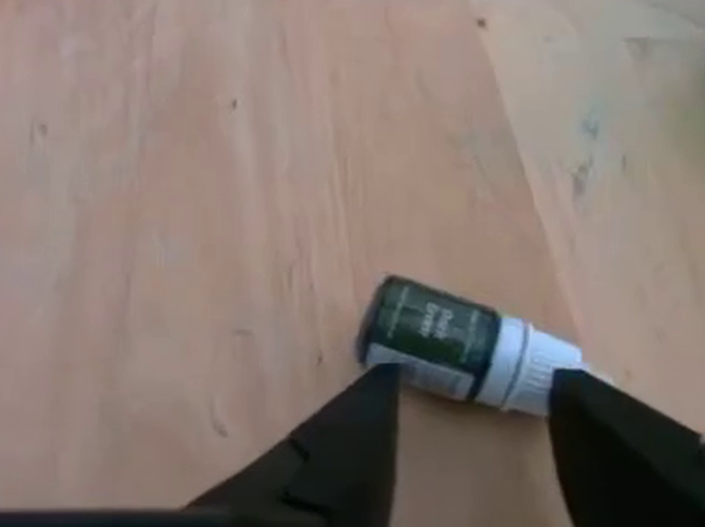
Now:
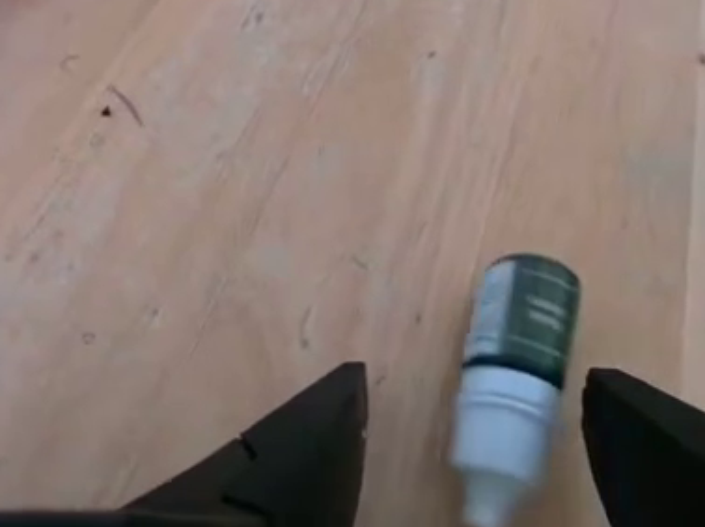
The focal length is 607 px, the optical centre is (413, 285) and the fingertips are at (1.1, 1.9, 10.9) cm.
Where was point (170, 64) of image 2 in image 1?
out of view
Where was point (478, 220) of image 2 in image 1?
[340, 245]
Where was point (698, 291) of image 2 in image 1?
[556, 232]
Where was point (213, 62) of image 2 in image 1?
[12, 189]
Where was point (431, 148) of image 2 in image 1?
[268, 193]
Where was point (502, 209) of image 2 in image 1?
[359, 226]
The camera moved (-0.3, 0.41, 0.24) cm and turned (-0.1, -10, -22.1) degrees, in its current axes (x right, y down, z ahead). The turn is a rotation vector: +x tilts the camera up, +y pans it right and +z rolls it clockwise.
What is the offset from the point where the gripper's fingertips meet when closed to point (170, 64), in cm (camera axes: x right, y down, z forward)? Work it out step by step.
Same point in image 1: out of view, so can't triangulate
Depth by eye ~ 13.9 cm
Right of the camera = (x - centre x) * depth / focal length = (170 - 413) * 13.9 / 607 = -5.6 cm
Down from the camera = (y - centre y) * depth / focal length = (64 - 285) * 13.9 / 607 = -5.1 cm
From the fingertips = (right, down, depth) - fingertips = (-5.6, -5.1, 13.9) - (1.1, 1.9, 10.9) = (-6.7, -7.0, 3.0) cm
Between the fingers? no
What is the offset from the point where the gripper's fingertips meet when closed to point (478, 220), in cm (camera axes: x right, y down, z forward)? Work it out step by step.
Same point in image 1: (340, 245)
Lens distortion: small
With the camera's turn undone = (340, 245) rotated by (0.1, 10, 22.1) degrees = (464, 240)
Parallax in y = 240 - 220 = 20 px
Pixels from centre = 240 - 285 = -45 px
Depth = (focal length * move down - pixels from centre * move ahead) / parallax = (607 * 0.41 - (-45) * 0.24) / 20 = (248.87 - (-10.8)) / 20 = 259.67 / 20 = 13.0 cm
Right of the camera = (x - centre x) * depth / focal length = (478 - 413) * 13.0 / 607 = 1.4 cm
Down from the camera = (y - centre y) * depth / focal length = (220 - 285) * 13.0 / 607 = -1.4 cm
From the fingertips = (right, down, depth) - fingertips = (1.4, -1.4, 13.0) - (1.1, 1.9, 10.9) = (0.3, -3.3, 2.1) cm
Between the fingers? no
